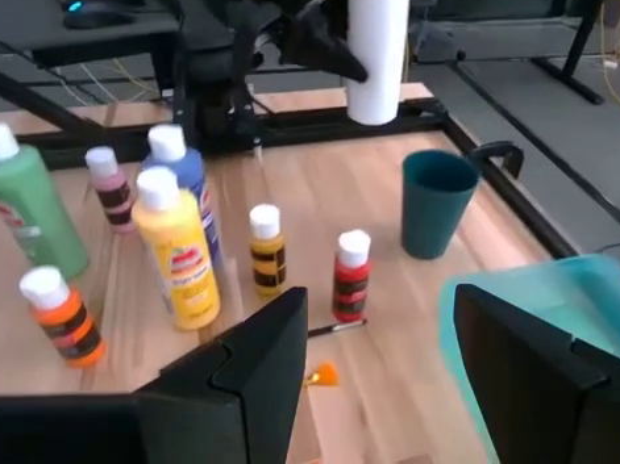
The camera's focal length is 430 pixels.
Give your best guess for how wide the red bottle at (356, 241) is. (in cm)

3.0 cm

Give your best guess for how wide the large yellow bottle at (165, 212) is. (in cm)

4.2 cm

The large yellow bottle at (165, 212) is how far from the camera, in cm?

32.1 cm

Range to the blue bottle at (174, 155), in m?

0.365 m

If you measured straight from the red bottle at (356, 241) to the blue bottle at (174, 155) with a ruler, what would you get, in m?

0.173 m

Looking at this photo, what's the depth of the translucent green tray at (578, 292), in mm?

447 mm

